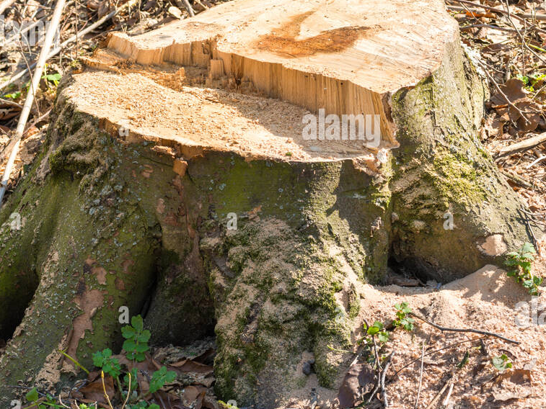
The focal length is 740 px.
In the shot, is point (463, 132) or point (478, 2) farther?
point (478, 2)

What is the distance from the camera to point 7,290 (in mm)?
3091

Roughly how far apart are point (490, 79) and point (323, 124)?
156cm

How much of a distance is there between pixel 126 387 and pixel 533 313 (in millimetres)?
1455

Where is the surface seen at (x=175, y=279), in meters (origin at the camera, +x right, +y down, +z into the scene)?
(-0.35, 0.27, 2.77)

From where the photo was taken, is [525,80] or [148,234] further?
[525,80]

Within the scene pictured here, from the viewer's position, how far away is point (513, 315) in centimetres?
257

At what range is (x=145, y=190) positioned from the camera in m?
2.60

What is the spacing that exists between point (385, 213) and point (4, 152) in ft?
6.90

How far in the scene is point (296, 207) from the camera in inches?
98.1

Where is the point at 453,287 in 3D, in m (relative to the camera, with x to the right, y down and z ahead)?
(0.67, 0.31, 2.73)

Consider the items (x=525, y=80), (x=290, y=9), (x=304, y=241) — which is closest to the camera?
(x=304, y=241)

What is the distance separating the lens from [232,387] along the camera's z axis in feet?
8.51

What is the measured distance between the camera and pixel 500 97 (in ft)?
12.3

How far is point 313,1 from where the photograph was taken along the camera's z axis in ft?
10.1

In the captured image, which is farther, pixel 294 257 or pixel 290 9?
pixel 290 9

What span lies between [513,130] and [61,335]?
7.40 feet

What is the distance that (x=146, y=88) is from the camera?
2.78 m

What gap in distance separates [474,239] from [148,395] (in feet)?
4.25

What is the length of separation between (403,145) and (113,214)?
41.1 inches

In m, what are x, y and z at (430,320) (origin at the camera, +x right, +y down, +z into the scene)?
(0.55, 0.41, 2.58)

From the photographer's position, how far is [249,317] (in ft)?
8.43

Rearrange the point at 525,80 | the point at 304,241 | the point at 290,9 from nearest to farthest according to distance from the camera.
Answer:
the point at 304,241, the point at 290,9, the point at 525,80
